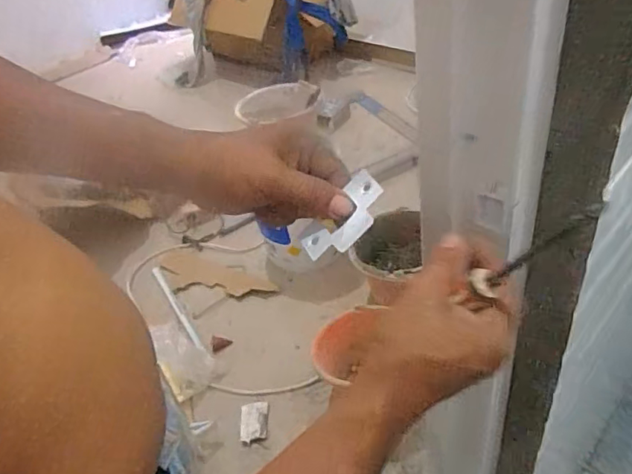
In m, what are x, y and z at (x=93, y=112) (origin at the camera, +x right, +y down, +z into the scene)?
(-0.152, -0.086, 0.369)

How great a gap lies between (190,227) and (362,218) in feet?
4.894

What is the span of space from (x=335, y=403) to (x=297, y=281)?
4.056ft

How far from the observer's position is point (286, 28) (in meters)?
2.338

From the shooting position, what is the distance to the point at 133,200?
1.842 m

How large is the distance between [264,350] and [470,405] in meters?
0.554

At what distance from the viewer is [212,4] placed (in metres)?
2.344

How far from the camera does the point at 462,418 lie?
112.7 cm

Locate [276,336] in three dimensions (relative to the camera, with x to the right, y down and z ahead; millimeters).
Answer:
(-103, 266, 1442)

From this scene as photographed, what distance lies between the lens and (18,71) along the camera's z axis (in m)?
0.375

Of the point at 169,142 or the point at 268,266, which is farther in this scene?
the point at 268,266

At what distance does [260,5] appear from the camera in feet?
7.563

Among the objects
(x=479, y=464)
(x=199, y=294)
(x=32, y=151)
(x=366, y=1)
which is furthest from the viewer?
(x=366, y=1)

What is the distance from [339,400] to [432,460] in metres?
0.907

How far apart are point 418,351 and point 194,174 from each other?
0.187 m

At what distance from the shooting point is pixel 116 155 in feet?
1.185

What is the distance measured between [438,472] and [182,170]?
3.184 ft

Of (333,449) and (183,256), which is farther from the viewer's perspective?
(183,256)

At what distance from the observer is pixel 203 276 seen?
1.628 metres

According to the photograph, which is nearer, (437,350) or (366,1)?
(437,350)

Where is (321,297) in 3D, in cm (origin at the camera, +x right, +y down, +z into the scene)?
(2.0, 16.9, 150.8)

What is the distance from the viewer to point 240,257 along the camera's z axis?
1662 mm

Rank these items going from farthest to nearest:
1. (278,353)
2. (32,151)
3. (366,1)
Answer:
(366,1), (278,353), (32,151)
